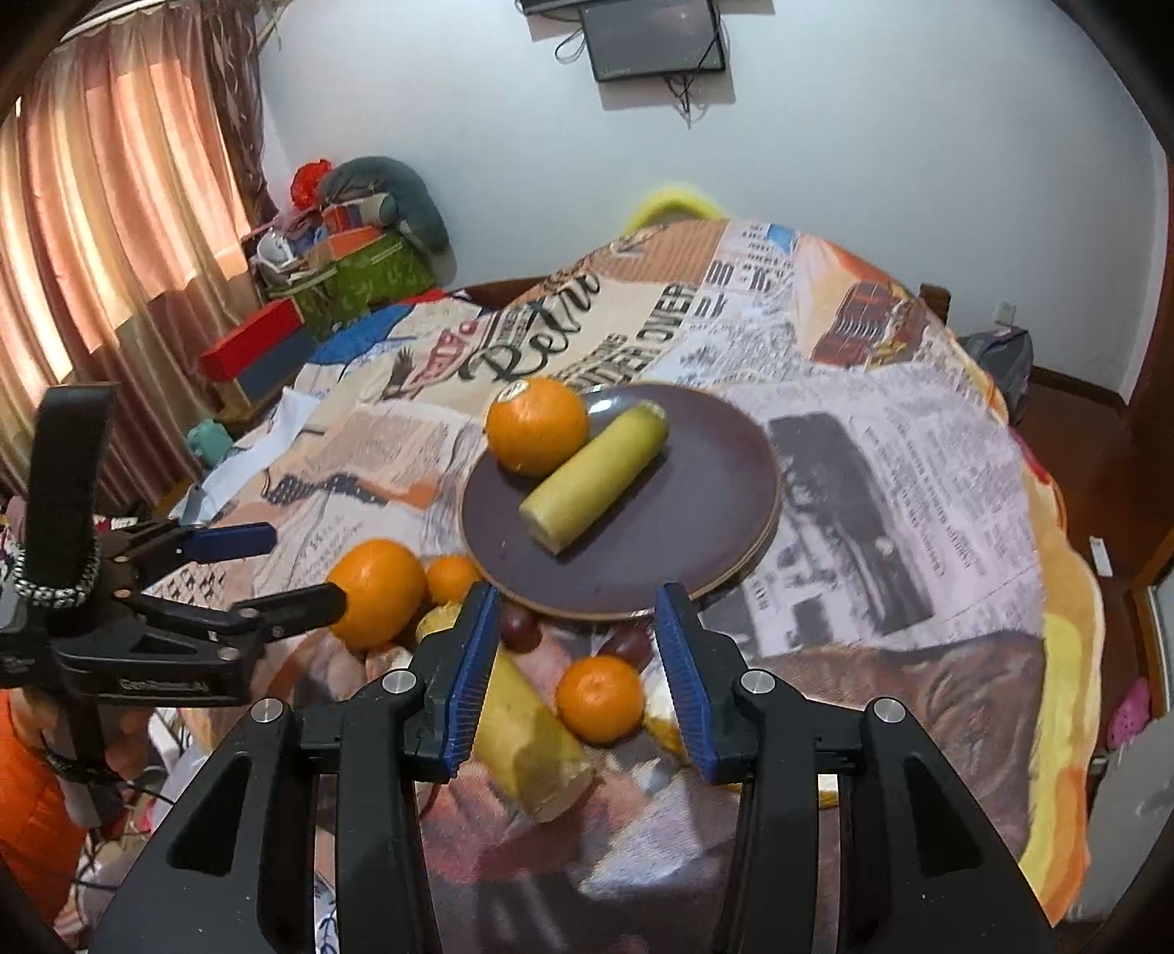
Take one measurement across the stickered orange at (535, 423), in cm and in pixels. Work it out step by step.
Actual size ≈ 6.5 cm
Edge pixels: (494, 456), (576, 393)
Size in the image = √((576 − 494)² + (456 − 393)²) = 103 px
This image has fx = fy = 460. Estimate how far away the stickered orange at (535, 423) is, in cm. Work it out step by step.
Distance from the camera = focal length × actual size / size in the image = 460 × 6.5 / 103 = 29.0 cm
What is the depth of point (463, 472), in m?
0.32
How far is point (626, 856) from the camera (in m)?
0.13
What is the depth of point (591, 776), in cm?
14.6
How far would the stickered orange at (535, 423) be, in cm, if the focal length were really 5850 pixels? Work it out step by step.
Distance from the camera = focal length × actual size / size in the image = 5850 × 6.5 / 103 = 369.2 cm
